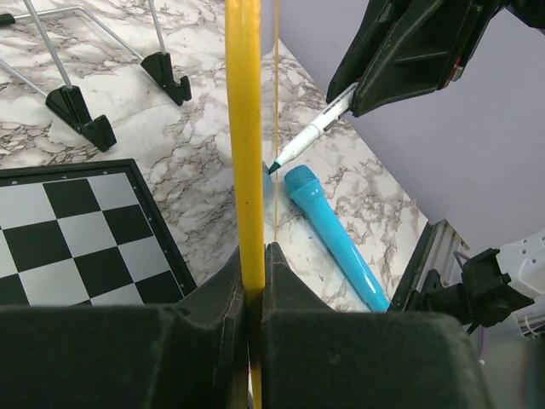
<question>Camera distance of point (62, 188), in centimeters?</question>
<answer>28.2 centimeters</answer>
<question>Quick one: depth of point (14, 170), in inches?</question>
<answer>10.5 inches</answer>
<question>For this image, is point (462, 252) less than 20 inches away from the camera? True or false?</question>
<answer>false</answer>
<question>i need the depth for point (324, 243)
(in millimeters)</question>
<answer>490 millimeters</answer>
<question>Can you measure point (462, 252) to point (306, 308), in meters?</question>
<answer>0.824 meters</answer>
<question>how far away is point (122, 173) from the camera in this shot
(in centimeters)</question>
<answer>32.5 centimeters</answer>
